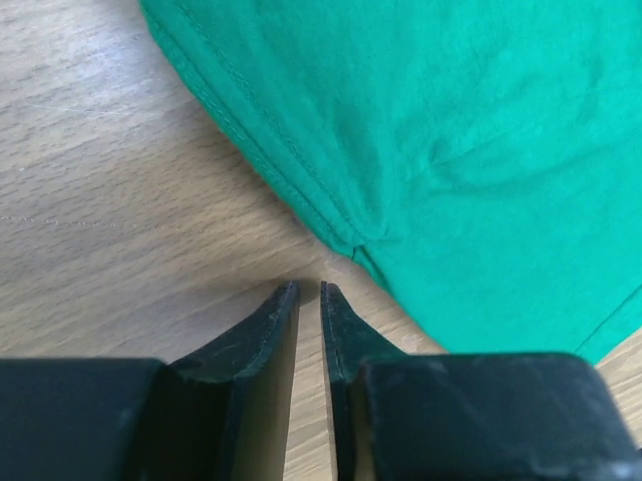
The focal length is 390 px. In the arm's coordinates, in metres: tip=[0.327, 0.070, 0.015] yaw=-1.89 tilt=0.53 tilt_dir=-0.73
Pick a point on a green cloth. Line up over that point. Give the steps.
Green cloth: pixel (453, 140)
Where the gripper would land: (307, 285)
Error right in the image ≈ 0.052 m
Error up in the image ≈ 0.053 m
Image right, in the arm's axes = (cos(yaw), sin(yaw)) = (cos(-1.89), sin(-1.89)) = (-0.314, -0.949)
Image up, in the arm's axes = (-sin(yaw), cos(yaw)) = (0.949, -0.314)
Move = error right · image right + error up · image up = 0.052 · (-0.314, -0.949) + 0.053 · (0.949, -0.314) = (0.034, -0.066) m
Target = tip + move = (0.327, 0.070) + (0.034, -0.066) = (0.361, 0.004) m
Distance to move = √(0.034² + (-0.066)²) = 0.074 m
Lined up to begin with (within 0.02 m)? 0.074 ≥ 0.02, so no
